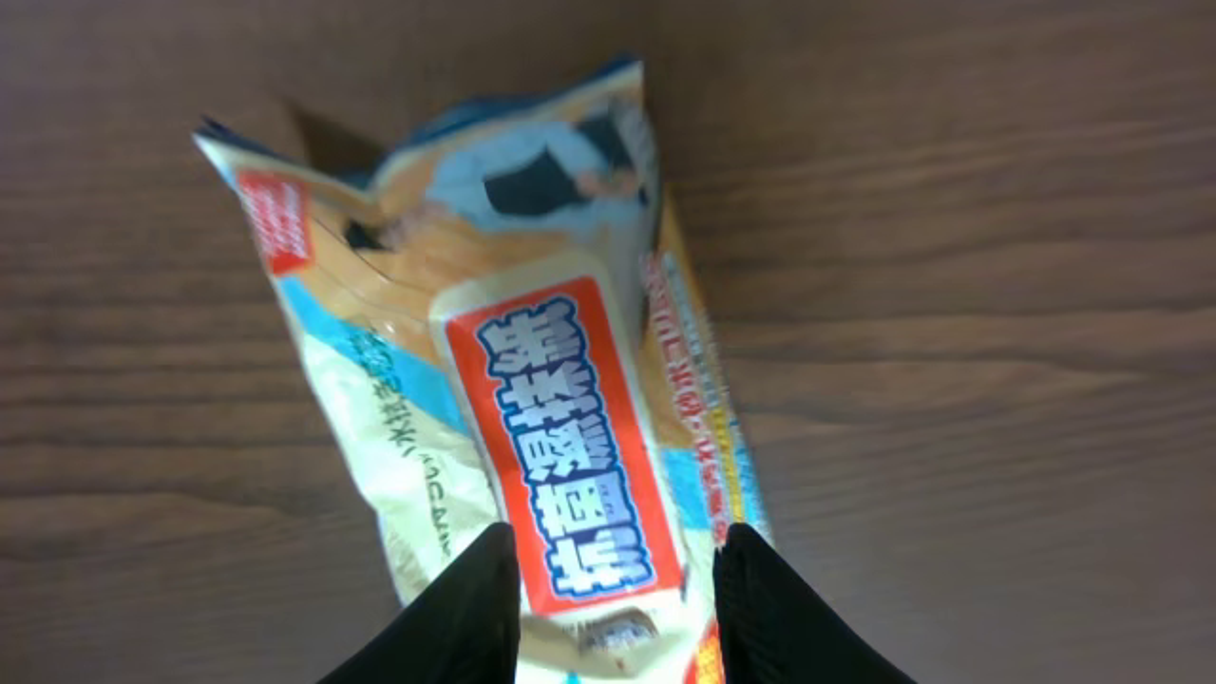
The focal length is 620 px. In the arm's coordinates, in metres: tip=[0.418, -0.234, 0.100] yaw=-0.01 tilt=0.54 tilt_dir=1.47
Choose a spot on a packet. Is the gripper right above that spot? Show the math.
Packet: at (479, 274)
Where the gripper would land: (595, 495)
Error right in the image ~ -0.031 m
Error up in the image ~ 0.055 m
Image right, in the arm's axes = (cos(yaw), sin(yaw)) = (cos(-0.01), sin(-0.01)) = (1.000, -0.010)
Image up, in the arm's axes = (-sin(yaw), cos(yaw)) = (0.010, 1.000)
Move = error right * image right + error up * image up = -0.031 * (1.000, -0.010) + 0.055 * (0.010, 1.000) = (-0.030, 0.055) m
New position = tip + move = (0.418, -0.234) + (-0.030, 0.055) = (0.388, -0.179) m
Distance to move = sqrt((-0.030)**2 + 0.055**2) = 0.063 m
Lined up (within 0.02 m)? 0.063 >= 0.02, so no
